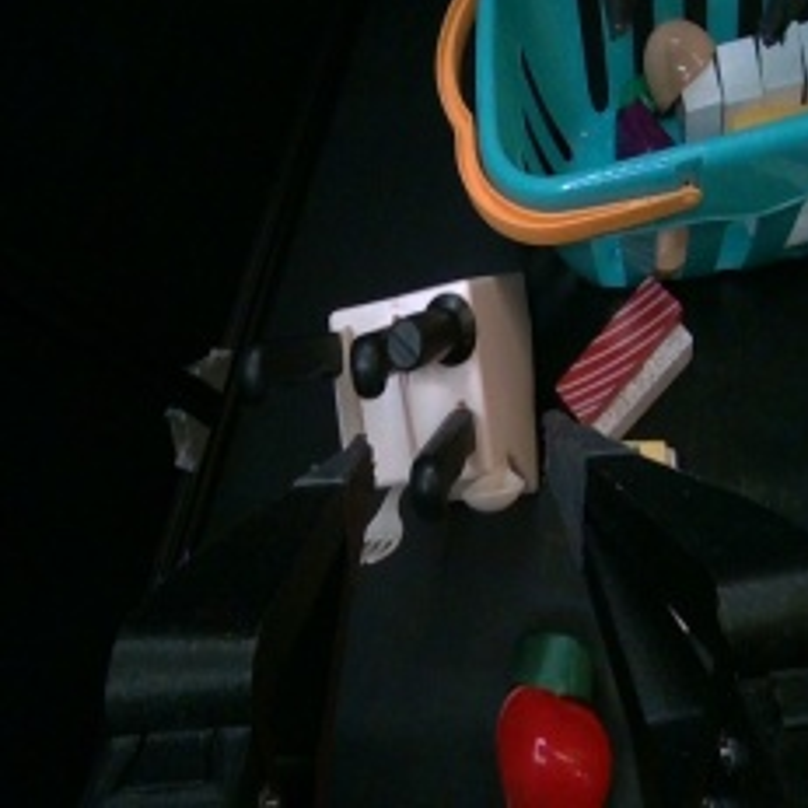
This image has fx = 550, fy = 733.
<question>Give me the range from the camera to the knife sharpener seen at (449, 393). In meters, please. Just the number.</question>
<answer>0.245</answer>
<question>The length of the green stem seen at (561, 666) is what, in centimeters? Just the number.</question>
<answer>3.7</answer>
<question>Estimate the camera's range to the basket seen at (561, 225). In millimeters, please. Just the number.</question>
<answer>244</answer>
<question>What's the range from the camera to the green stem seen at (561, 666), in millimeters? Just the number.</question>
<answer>266</answer>
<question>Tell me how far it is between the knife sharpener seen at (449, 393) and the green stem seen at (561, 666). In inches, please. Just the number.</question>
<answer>4.6</answer>
